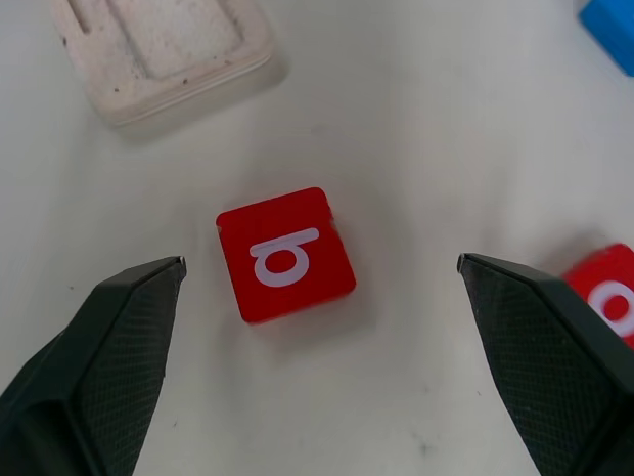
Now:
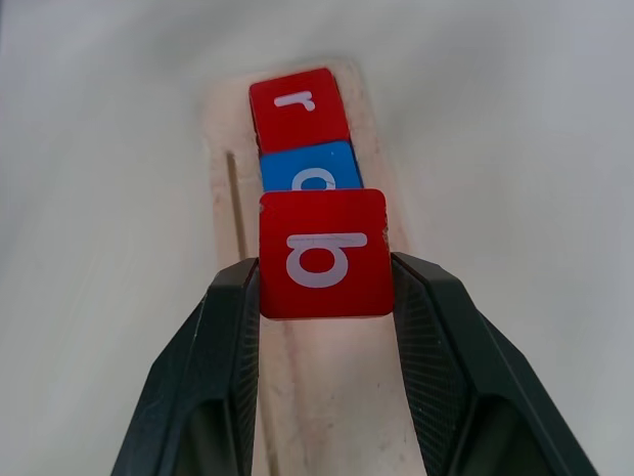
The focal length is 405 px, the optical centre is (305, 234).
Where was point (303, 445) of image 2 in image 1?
[112, 23]
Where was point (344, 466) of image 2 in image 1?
[151, 29]
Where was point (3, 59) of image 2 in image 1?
out of view
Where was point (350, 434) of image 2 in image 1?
[151, 8]
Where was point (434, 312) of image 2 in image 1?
on the gripper
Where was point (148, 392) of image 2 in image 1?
on the gripper
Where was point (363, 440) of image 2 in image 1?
[163, 10]
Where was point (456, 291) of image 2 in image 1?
on the gripper
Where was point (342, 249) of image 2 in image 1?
moved
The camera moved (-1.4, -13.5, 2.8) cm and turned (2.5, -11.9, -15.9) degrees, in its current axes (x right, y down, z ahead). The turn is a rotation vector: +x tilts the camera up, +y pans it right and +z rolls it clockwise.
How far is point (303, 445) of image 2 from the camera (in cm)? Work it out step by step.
Match in image 1: (112, 23)
Lens distortion: small
With the camera's turn undone = (112, 23) rotated by (-2.5, 11.9, 15.9) degrees = (265, 26)
Shift in y = 26 − 445 = -419 px
Pixels from centre = 26 − 234 = -208 px
Depth = (focal length × move down − pixels from centre × move ahead) / shift = (405 × (-13.5) − (-208) × 2.8) / (-419) = (-5467.5 − (-582.4)) / (-419) = -4885.1 / (-419) = 11.7 cm
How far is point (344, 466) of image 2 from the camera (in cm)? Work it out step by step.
Match in image 1: (151, 29)
Lens distortion: small
With the camera's turn undone = (151, 29) rotated by (-2.5, 11.9, 15.9) degrees = (297, 37)
Shift in y = 37 − 466 = -429 px
Pixels from centre = 37 − 234 = -197 px
Depth = (focal length × move down − pixels from centre × move ahead) / shift = (405 × (-13.5) − (-197) × 2.8) / (-429) = (-5467.5 − (-551.6)) / (-429) = -4915.9 / (-429) = 11.5 cm
